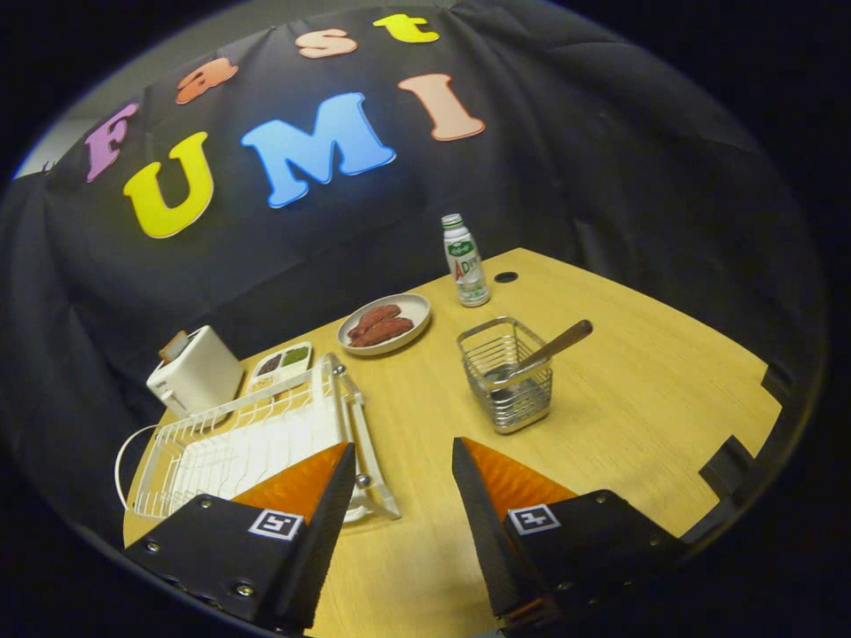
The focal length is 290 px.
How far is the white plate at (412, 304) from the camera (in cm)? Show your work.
Actual size ≈ 20.0 cm
Edges: (342, 346), (429, 302)
Apparent size = √((429 - 342)² + (346 - 302)²) = 97 px
Depth = focal length · actual size / apparent size = 290 · 20.0 / 97 = 59.8 cm
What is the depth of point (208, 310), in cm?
69.9
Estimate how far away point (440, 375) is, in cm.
39.0
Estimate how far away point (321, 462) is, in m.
0.115
